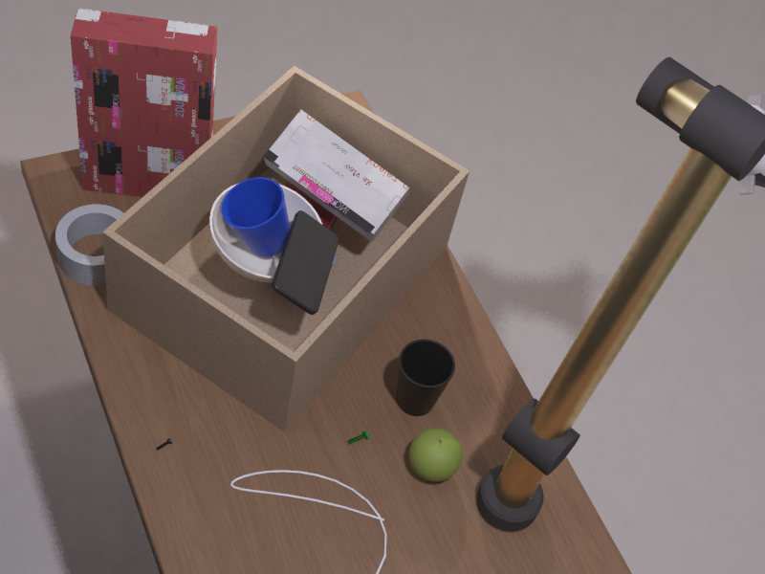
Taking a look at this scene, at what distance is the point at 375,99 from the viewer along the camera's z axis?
293.7 cm

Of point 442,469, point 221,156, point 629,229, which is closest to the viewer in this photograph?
point 442,469

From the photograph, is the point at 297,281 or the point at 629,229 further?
the point at 629,229

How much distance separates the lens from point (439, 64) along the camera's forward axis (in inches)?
119.82

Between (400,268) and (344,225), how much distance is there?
0.193 metres

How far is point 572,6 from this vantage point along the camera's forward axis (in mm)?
3253

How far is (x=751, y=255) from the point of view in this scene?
281.5cm

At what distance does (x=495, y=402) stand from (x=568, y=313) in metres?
1.029

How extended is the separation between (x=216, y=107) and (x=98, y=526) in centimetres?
108.3

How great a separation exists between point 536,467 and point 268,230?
18.25 inches

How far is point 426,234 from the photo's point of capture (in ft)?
5.406

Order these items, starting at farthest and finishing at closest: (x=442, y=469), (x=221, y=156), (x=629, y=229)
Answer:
(x=629, y=229)
(x=221, y=156)
(x=442, y=469)

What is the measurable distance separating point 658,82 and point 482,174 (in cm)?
153.4

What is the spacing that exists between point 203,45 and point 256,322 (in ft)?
1.247

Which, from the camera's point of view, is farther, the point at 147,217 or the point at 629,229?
the point at 629,229

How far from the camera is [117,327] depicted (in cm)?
162.8

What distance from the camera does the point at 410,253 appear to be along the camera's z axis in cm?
162.5

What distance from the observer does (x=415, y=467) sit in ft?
5.023

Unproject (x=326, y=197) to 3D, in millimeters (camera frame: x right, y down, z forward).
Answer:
(-76, -122, 1654)

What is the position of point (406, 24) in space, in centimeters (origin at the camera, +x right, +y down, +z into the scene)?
(6.3, -67.5, 311.4)

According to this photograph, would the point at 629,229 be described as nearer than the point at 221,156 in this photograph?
No

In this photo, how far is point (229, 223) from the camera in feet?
5.151

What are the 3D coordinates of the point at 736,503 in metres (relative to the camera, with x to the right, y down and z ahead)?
(0.707, 0.432, 2.418)
